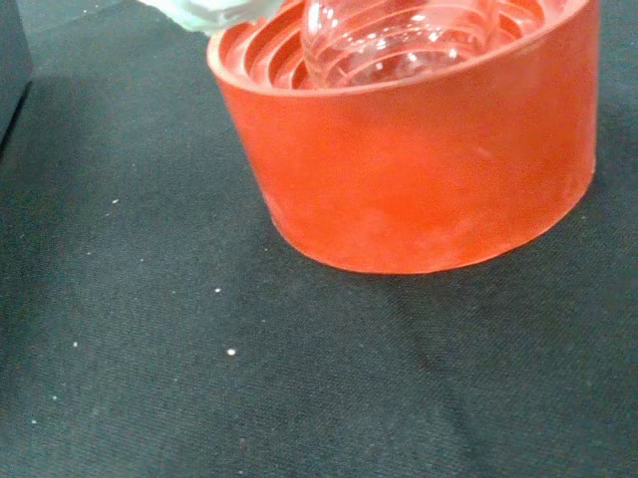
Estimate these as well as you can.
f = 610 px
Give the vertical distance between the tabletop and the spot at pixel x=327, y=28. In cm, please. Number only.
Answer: 4.7
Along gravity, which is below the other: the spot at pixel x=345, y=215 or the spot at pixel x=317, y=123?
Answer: spot at pixel x=345, y=215
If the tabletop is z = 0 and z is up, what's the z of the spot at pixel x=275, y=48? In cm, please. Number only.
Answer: 3.9
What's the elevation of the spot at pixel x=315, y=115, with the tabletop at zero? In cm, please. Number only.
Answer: 4.4
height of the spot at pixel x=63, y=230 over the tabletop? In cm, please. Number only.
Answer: 0.0
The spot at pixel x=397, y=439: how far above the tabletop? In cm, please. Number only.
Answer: 0.0
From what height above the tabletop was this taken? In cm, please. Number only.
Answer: 10.2
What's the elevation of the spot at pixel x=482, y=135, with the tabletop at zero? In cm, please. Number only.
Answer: 3.3
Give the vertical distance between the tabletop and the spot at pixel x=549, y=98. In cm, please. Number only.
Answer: 3.4
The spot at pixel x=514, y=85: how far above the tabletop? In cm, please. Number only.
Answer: 4.1
